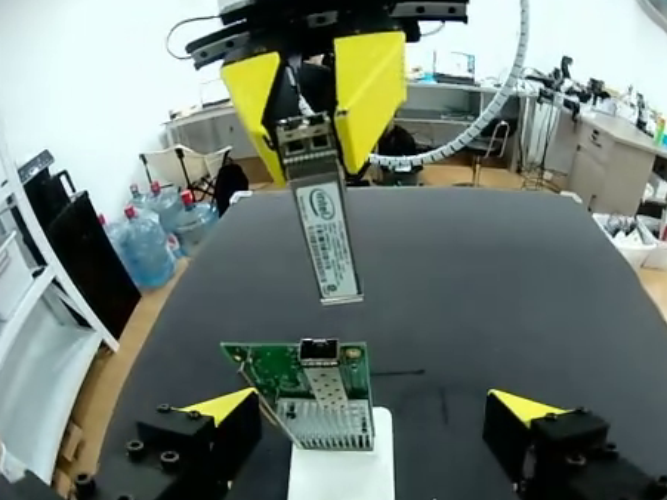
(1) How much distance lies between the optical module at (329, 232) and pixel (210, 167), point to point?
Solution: approximately 211.8 cm
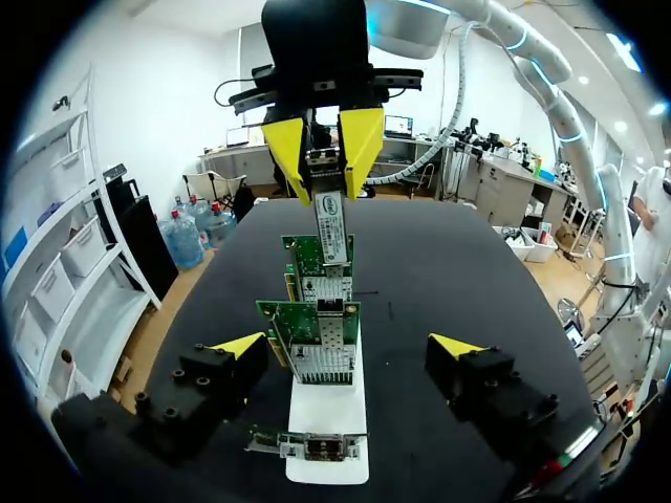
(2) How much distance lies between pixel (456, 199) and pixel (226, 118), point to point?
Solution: approximately 324.4 cm
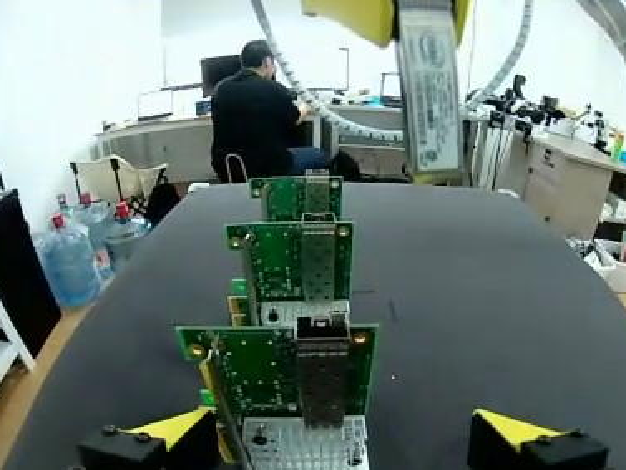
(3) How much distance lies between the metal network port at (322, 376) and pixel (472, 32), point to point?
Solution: approximately 324.7 cm
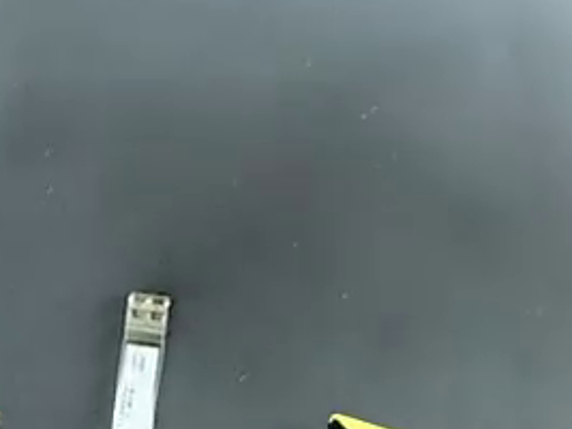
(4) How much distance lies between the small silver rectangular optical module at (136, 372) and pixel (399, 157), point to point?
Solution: approximately 13.1 cm
